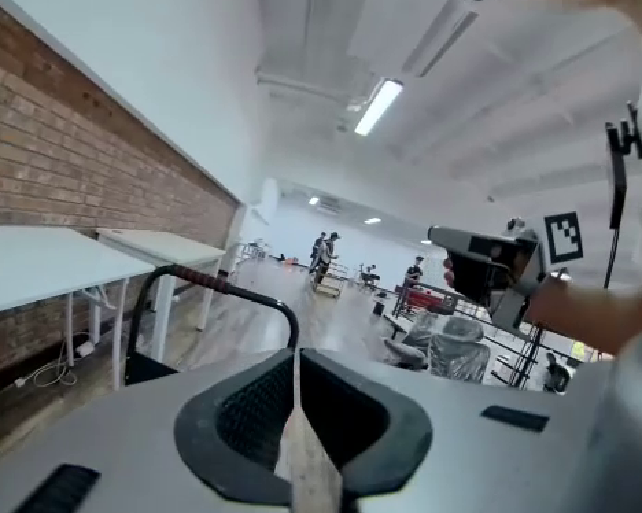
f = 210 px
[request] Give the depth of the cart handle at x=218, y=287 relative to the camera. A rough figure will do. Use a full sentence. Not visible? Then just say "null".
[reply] The estimated depth of the cart handle at x=218, y=287 from the camera is 2 feet.
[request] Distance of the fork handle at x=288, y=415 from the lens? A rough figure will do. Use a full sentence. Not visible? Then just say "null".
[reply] null
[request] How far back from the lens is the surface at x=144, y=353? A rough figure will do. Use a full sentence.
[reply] The camera is separated from the surface at x=144, y=353 by 3 feet.
